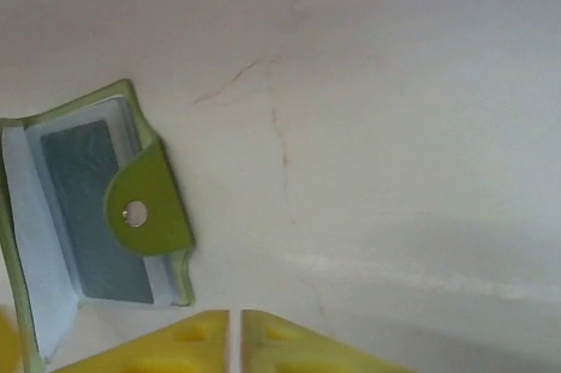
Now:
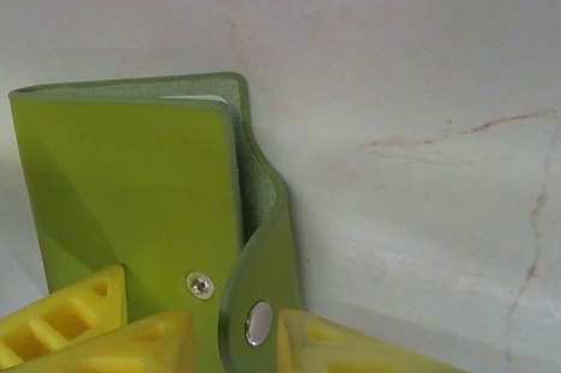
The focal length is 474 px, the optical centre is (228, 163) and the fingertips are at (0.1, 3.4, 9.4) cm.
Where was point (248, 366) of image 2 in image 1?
[133, 240]
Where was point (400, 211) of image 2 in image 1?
[216, 139]
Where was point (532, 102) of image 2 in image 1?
[252, 56]
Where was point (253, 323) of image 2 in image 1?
[131, 214]
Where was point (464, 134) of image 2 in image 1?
[230, 84]
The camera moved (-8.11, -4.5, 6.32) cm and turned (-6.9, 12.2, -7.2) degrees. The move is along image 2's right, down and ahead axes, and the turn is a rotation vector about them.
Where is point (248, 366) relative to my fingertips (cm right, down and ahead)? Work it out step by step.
In image 1: (133, 240)
Lens distortion: small
Without the rotation = (133, 240) rotated by (6.9, -12.2, 7.2) degrees = (17, 166)
Parallax in x = 17 - 248 = -231 px
Pixels from centre = 17 - 228 = -211 px
Depth = (focal length * move right - pixels from centre * move ahead) / parallax = (474 * (-8.11) - (-211) * 6.32) / (-231) = (-3844.14 - (-1333.52)) / (-231) = -2510.62 / (-231) = 10.9 cm
Right of the camera = (x - centre x) * depth / focal length = (248 - 228) * 10.9 / 474 = 0.5 cm
Down from the camera = (y - centre y) * depth / focal length = (366 - 163) * 10.9 / 474 = 4.7 cm
Offset = (right, down, depth) - fingertips = (0.5, 4.7, 10.9) - (0.1, 3.4, 9.4) = (0.4, 1.3, 1.5) cm
If I closed now, would that point be between the fingertips? no
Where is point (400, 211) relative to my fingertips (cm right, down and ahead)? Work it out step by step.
In image 1: (216, 139)
Lens distortion: small
Without the rotation = (216, 139) rotated by (6.9, -12.2, 7.2) degrees = (119, 72)
Parallax in x = 119 - 400 = -281 px
Pixels from centre = 119 - 228 = -109 px
Depth = (focal length * move right - pixels from centre * move ahead) / parallax = (474 * (-8.11) - (-109) * 6.32) / (-281) = (-3844.14 - (-688.88)) / (-281) = -3155.26 / (-281) = 11.2 cm
Right of the camera = (x - centre x) * depth / focal length = (400 - 228) * 11.2 / 474 = 4.1 cm
Down from the camera = (y - centre y) * depth / focal length = (211 - 163) * 11.2 / 474 = 1.1 cm
Offset = (right, down, depth) - fingertips = (4.1, 1.1, 11.2) - (0.1, 3.4, 9.4) = (4.0, -2.3, 1.8) cm
If I closed now, would that point be between the fingertips? no
